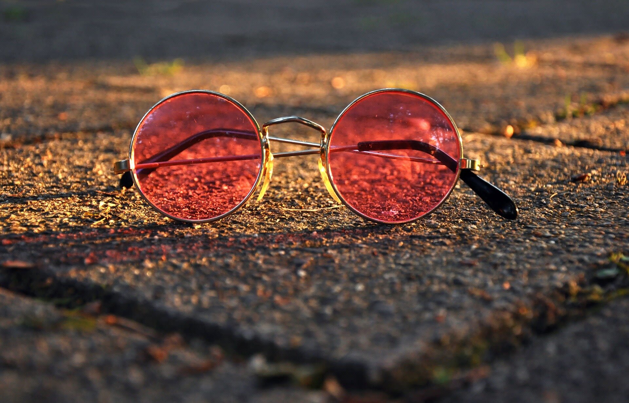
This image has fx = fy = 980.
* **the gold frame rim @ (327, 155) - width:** 5.0 cm
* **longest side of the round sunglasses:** 13.4 cm
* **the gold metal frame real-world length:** 13.4 cm
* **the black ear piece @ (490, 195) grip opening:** 0.7 cm
